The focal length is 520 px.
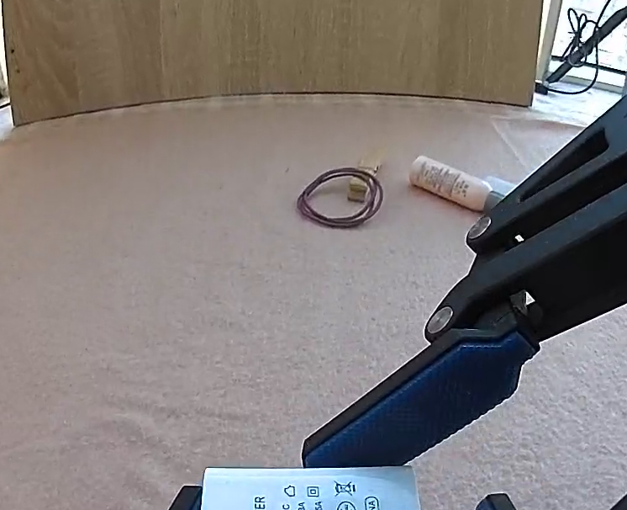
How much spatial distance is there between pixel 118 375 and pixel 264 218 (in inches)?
5.37

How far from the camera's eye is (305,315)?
9.60 inches

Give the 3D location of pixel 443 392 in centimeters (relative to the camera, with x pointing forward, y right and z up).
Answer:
(9.6, 2.6, -2.7)

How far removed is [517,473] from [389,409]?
0.110 m

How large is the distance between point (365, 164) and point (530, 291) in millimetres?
285

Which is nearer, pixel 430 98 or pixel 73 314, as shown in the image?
pixel 73 314

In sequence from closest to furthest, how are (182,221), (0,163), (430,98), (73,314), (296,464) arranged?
(296,464) < (73,314) < (182,221) < (0,163) < (430,98)

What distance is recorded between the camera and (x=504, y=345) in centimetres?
9.0

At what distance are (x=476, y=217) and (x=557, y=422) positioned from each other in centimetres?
15.8

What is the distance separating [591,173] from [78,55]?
0.512 m

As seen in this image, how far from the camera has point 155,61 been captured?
478 millimetres

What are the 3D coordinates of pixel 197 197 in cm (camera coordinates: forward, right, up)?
(33.5, -7.6, 4.0)

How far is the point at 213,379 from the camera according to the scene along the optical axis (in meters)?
0.212

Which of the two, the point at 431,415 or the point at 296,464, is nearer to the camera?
the point at 431,415

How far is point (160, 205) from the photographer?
32.8 centimetres

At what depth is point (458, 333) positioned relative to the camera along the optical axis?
3.70 inches

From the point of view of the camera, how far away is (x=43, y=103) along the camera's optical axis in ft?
1.580

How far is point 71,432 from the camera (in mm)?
189

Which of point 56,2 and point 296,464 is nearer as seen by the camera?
point 296,464

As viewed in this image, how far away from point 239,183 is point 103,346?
0.158 meters

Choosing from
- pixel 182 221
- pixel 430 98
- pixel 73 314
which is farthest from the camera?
pixel 430 98

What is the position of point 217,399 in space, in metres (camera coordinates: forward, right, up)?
(0.204, -0.040, -0.058)

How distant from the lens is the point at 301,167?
36.7cm
